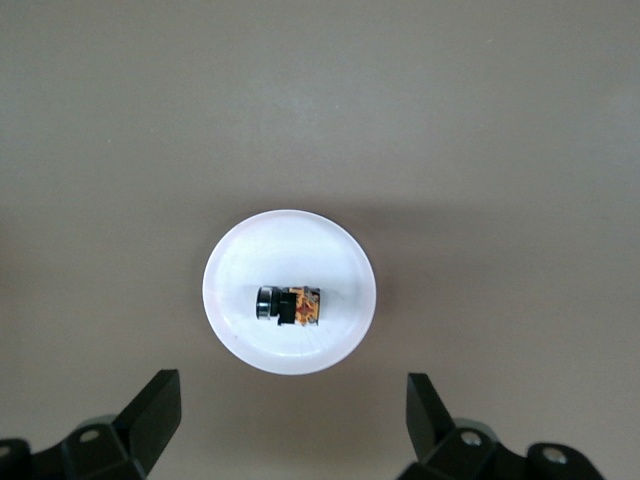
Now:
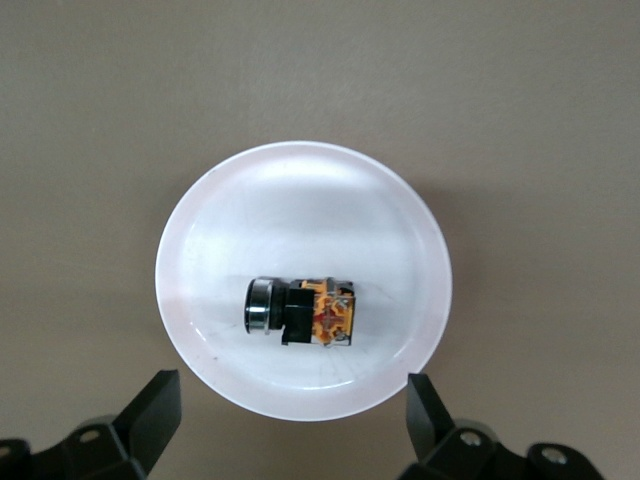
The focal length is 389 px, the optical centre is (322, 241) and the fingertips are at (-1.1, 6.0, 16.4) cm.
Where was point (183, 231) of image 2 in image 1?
[219, 259]
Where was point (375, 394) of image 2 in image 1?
[334, 357]
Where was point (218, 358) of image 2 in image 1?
[237, 336]
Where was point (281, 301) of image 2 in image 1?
[277, 299]
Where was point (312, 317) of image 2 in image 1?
[295, 309]
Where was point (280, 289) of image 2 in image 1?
[276, 293]
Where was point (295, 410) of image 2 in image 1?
[286, 368]
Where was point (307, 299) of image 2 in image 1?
[292, 298]
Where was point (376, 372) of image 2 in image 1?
[334, 344]
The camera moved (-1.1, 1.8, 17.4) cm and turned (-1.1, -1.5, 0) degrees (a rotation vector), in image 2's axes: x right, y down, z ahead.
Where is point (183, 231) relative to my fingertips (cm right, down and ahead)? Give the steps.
Same point in image 1: (219, 259)
Lens distortion: small
With the camera's turn undone = (219, 259) rotated by (1.1, 1.5, 0) degrees = (230, 251)
Disparity in x = 230 - 183 = 47 px
Pixels from centre = 230 - 322 = -92 px
Depth = (focal length · move right - pixels from centre · move ahead) / disparity = (389 · (-1.1) - (-92) · 17.4) / 47 = (-427.9 - (-1600.8)) / 47 = 1172.9 / 47 = 25.0 cm
Right of the camera = (x - centre x) · depth / focal length = (183 - 322) · 25.0 / 389 = -8.9 cm
Down from the camera = (y - centre y) · depth / focal length = (231 - 241) · 25.0 / 389 = -0.6 cm
Offset = (right, down, depth) - fingertips = (-8.9, -0.6, 25.0) - (-1.1, 6.0, 16.4) = (-7.8, -6.6, 8.6) cm
Between the fingers? no
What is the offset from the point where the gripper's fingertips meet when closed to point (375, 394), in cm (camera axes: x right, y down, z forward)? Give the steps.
Same point in image 1: (334, 357)
Lens distortion: small
With the camera's turn undone = (334, 357) rotated by (1.1, 1.5, 0) degrees = (344, 349)
Disparity in y = 349 - 394 = -45 px
Pixels from centre = 349 - 241 = 108 px
Depth = (focal length · move down - pixels from centre · move ahead) / disparity = (389 · 1.8 - 108 · 17.4) / (-45) = (700.2 - 1879.2) / (-45) = -1179 / (-45) = 26.2 cm
Right of the camera = (x - centre x) · depth / focal length = (375 - 322) · 26.2 / 389 = 3.6 cm
Down from the camera = (y - centre y) · depth / focal length = (394 - 241) · 26.2 / 389 = 10.3 cm
Offset = (right, down, depth) - fingertips = (3.6, 10.3, 26.2) - (-1.1, 6.0, 16.4) = (4.7, 4.3, 9.8) cm
Between the fingers? no
